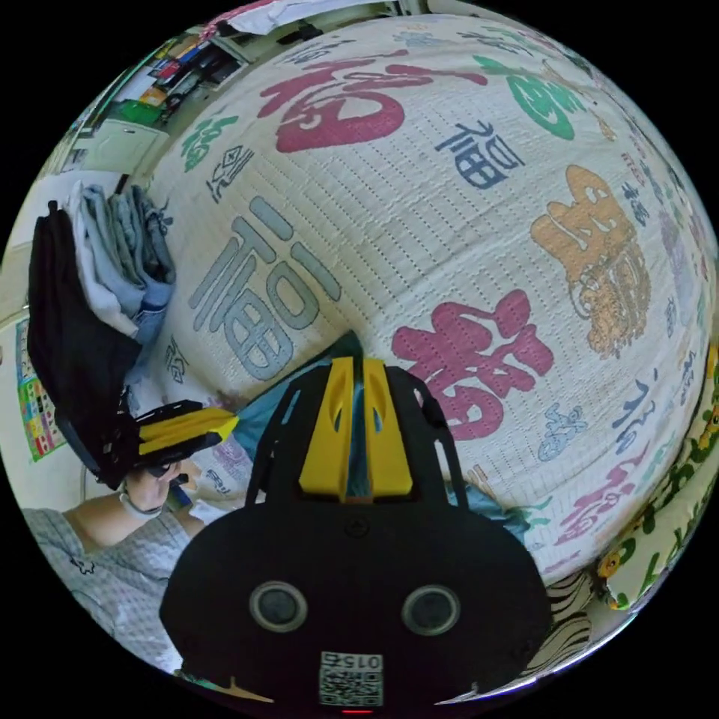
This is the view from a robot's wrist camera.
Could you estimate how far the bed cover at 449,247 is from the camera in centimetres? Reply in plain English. The depth is 10.0 cm.
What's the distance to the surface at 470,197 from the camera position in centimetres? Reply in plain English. I'd say 8.8 cm.
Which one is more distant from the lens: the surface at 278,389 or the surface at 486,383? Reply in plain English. the surface at 278,389
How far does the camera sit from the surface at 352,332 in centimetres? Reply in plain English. Roughly 12.6 cm from the viewpoint.
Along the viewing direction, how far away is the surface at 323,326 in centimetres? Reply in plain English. Estimated at 13.0 cm.
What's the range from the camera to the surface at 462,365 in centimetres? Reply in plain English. That's 11.6 cm.
